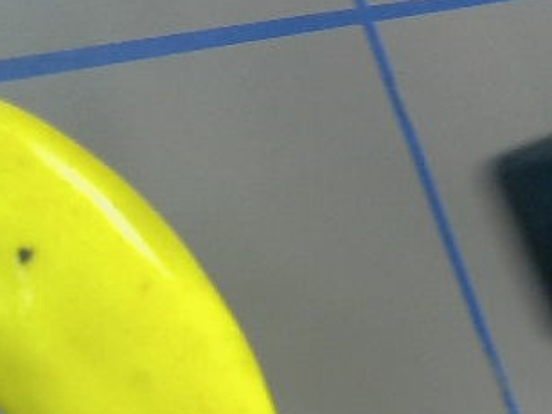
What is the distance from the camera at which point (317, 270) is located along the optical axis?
0.45 meters

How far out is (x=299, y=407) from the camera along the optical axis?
41.9cm

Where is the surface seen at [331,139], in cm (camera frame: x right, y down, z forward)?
(3.1, -3.7, 48.2)

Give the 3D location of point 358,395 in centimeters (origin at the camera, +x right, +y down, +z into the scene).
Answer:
(4.4, 10.0, 44.4)

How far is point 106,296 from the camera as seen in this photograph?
0.11 m

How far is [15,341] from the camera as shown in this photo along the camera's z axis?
110 millimetres

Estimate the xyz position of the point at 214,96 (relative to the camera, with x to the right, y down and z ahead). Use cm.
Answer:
(-3.2, -5.7, 44.1)

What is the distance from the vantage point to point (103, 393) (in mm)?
110

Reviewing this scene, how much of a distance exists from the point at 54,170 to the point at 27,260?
15mm

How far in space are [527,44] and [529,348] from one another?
21.5 centimetres

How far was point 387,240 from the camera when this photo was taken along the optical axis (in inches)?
19.16

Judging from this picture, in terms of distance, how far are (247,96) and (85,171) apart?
33.6 cm

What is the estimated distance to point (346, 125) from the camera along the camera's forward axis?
1.612 feet

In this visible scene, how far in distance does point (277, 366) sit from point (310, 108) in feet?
0.48

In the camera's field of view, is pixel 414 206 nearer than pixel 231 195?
No

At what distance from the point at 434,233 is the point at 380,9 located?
0.14 m

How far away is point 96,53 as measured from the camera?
40.5 centimetres

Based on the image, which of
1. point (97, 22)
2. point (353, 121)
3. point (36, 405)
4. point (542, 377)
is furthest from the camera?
point (542, 377)

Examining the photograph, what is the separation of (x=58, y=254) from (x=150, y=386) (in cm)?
2.2

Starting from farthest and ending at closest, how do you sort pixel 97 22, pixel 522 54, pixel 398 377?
pixel 522 54 → pixel 398 377 → pixel 97 22

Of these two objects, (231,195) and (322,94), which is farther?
(322,94)

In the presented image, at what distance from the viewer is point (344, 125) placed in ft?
1.61
